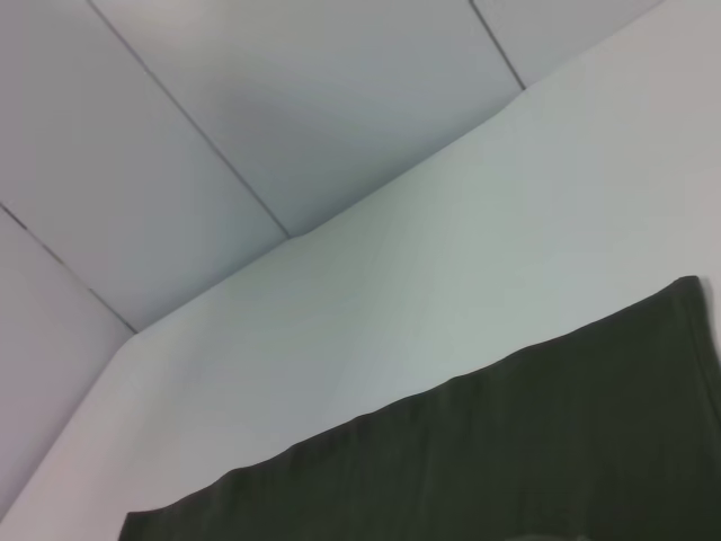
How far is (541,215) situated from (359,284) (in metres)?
0.22

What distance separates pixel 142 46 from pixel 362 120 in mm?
296

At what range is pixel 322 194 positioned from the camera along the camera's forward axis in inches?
38.06

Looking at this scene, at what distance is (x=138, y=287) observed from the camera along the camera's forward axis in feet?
3.72

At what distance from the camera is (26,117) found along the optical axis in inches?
38.61

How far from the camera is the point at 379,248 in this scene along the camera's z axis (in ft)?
2.53

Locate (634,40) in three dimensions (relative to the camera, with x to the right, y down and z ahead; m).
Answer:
(0.295, -0.257, 0.760)

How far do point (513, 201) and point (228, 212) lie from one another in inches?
19.89

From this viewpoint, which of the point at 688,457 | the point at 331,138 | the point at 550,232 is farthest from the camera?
the point at 331,138

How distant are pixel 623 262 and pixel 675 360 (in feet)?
0.36

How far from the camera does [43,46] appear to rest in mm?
909

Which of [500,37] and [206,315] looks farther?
[206,315]

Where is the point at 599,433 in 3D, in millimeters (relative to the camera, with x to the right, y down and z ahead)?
(123, 85, 365)

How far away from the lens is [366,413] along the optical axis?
52.5cm

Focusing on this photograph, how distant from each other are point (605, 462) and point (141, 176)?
0.83 meters

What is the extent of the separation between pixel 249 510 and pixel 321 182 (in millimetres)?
529

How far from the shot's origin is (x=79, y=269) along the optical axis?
113.3cm

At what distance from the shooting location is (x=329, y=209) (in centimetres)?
97.8

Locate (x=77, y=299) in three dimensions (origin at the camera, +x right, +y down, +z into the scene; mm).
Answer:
(-480, 44, 1140)

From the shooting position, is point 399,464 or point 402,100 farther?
point 402,100

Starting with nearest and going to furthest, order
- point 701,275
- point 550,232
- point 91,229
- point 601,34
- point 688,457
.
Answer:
point 688,457
point 701,275
point 550,232
point 601,34
point 91,229

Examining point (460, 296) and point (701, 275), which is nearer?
point (701, 275)

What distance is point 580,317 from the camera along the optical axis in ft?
1.47
